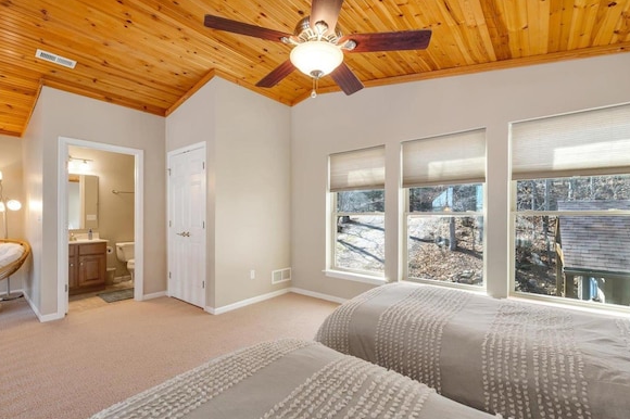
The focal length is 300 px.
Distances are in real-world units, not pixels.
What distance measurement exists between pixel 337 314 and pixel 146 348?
6.46 feet

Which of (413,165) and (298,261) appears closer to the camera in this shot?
(413,165)

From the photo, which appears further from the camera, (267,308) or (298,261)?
(298,261)

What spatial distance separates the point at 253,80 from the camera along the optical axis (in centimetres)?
408

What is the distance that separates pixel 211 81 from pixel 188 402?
3757 mm

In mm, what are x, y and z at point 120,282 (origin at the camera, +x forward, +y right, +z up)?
(5320, -3497, -1320)

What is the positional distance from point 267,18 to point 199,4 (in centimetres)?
60

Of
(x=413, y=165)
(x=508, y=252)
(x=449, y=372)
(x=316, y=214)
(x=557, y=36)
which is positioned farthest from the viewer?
(x=316, y=214)

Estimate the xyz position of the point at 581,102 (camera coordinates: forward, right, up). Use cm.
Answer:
(278, 244, 98)

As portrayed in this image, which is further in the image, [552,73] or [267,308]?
[267,308]

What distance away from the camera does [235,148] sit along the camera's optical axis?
3.98 meters

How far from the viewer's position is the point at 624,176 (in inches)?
107

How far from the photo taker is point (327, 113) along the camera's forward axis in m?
4.41

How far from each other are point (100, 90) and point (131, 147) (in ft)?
2.51

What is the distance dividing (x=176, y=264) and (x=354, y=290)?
2596 mm

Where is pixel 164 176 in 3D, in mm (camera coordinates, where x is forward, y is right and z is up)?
(4578, -2301, 502)

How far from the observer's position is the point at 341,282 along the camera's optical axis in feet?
13.8

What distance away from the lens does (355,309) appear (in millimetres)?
1979

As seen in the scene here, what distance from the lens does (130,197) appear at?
5.66m

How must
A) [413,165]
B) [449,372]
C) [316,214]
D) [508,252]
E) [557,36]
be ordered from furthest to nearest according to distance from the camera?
[316,214], [413,165], [508,252], [557,36], [449,372]

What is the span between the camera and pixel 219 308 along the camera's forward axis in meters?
3.74

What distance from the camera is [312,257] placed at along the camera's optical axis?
14.8 feet

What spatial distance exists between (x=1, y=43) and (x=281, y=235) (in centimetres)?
366
